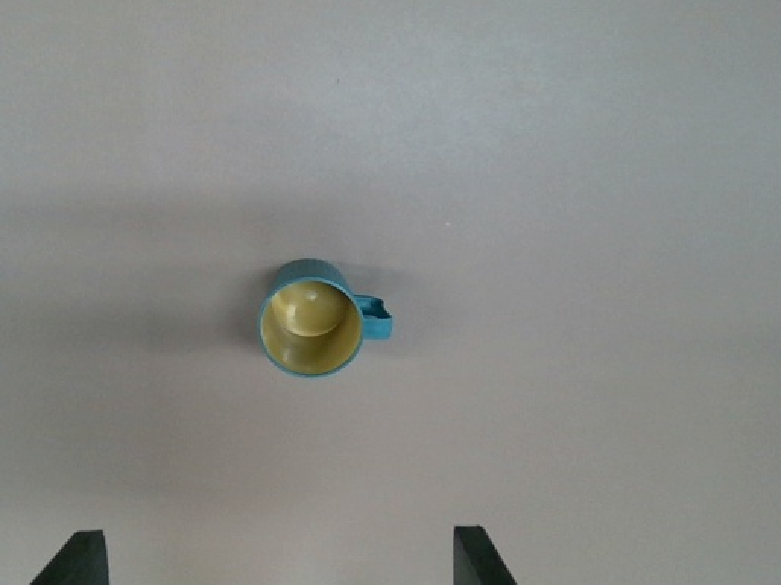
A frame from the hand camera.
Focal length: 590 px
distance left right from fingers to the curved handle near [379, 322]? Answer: 0.060 m right
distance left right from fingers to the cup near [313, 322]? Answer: 0.009 m right
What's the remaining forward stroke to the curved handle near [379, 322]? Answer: Approximately 0.307 m
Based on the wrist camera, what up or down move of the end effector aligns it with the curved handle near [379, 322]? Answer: 0.026 m up
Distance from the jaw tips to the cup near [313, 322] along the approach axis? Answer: Approximately 0.374 m
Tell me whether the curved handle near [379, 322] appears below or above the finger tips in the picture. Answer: Above
